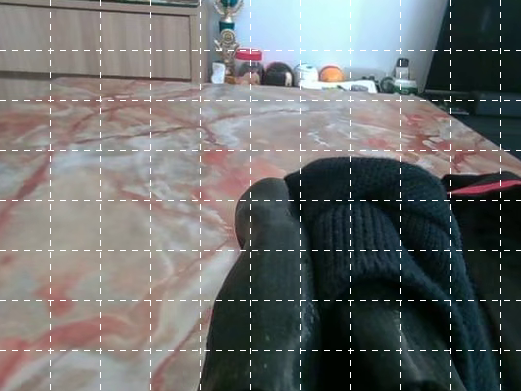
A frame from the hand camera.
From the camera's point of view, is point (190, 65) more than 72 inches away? No
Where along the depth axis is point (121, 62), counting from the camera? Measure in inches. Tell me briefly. Maybe 36.2 inches.
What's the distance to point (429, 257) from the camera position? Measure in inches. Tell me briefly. Around 2.6 inches.
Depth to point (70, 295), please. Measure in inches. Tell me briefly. Point (70, 295) sits about 11.3 inches away.
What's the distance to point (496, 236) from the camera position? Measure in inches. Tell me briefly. 12.8 inches, roughly.
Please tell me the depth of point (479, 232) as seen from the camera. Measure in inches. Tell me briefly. Roughly 13.2 inches from the viewpoint.
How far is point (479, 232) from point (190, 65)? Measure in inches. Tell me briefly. Estimated: 30.7 inches.
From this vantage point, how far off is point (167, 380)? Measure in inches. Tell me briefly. That's 9.1 inches.
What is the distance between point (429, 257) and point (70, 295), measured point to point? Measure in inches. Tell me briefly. About 11.1 inches.
